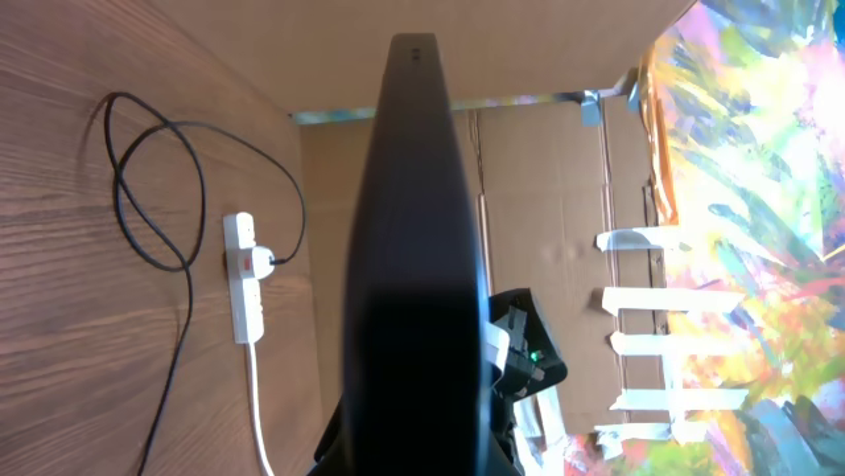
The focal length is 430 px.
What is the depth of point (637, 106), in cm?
104.5
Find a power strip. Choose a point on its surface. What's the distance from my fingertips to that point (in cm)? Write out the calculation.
Where the fingertips would meet: at (419, 390), depth: about 9.5 cm
Power strip: at (251, 266), depth: about 65.5 cm
Ahead = object depth - fingertip depth = 65.5 - 9.5 = 56.0 cm
Right of the fingertips: about -26.3 cm
Down from the fingertips: about 0.9 cm
Distance = sqrt(ahead^2 + right^2 + down^2) = sqrt(56.0^2 + (-26.3)^2 + 0.9^2) = 61.9 cm
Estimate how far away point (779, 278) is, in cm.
104.0
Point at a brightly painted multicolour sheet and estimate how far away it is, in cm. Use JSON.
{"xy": [746, 72], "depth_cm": 103.6}
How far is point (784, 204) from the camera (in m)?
1.03
